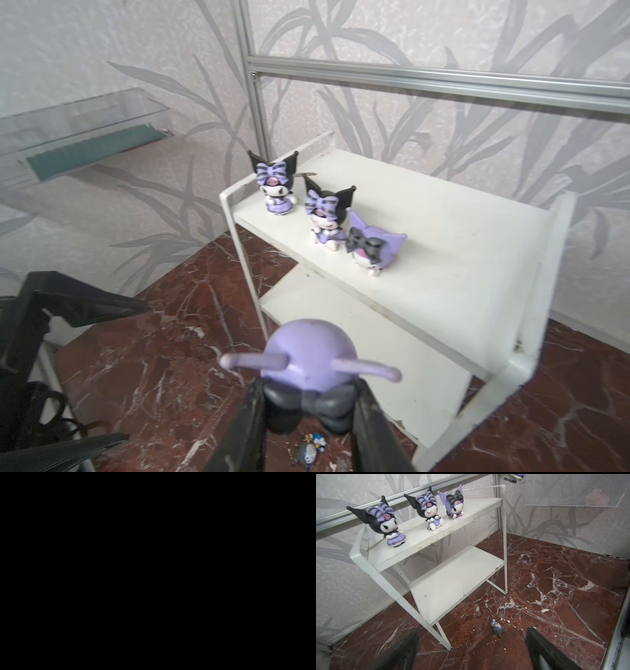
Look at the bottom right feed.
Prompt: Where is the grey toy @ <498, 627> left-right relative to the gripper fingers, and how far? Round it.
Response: right: 3 inches

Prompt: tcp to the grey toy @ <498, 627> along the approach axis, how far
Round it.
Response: 7 inches

